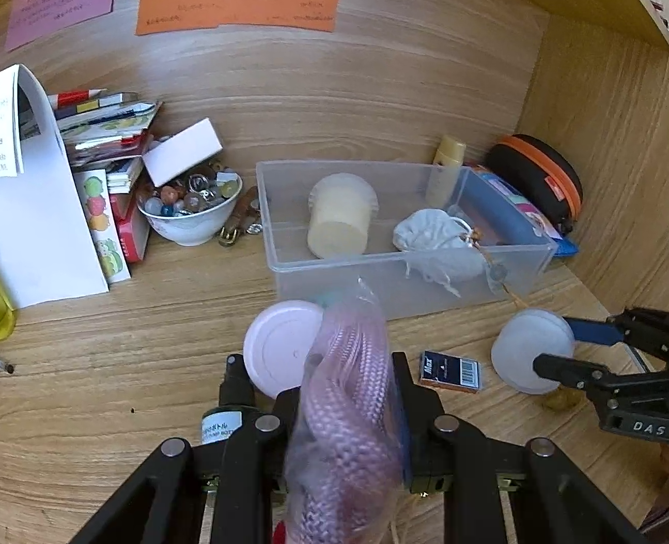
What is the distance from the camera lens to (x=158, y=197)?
0.25 meters

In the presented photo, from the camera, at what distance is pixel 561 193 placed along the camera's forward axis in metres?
0.31

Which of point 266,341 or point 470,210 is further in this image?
point 470,210

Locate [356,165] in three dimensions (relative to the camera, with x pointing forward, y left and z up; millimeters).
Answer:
(315, -21, 110)

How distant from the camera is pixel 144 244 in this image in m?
0.27

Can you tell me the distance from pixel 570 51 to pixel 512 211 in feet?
0.91

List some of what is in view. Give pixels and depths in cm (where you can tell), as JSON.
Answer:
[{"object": "white cloth pouch", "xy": [434, 240]}, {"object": "pink-lidded jar", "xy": [282, 343], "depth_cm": 16.8}, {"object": "cream cup", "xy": [341, 214], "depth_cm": 26.7}, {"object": "clear plastic bin", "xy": [400, 221]}]

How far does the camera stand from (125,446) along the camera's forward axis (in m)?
0.15

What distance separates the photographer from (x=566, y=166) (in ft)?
1.00

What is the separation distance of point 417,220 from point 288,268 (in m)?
0.17

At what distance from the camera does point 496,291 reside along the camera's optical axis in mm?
275

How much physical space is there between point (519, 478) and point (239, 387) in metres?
0.15

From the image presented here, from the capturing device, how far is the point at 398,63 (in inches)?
12.29

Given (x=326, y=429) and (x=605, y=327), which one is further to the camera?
(x=605, y=327)

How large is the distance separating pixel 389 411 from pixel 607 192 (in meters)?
0.41

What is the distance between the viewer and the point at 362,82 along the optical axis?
321 millimetres

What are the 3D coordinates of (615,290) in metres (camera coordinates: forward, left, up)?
(0.292, -0.360, -0.020)

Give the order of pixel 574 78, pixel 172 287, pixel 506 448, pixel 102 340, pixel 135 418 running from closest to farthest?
pixel 506 448, pixel 135 418, pixel 102 340, pixel 172 287, pixel 574 78
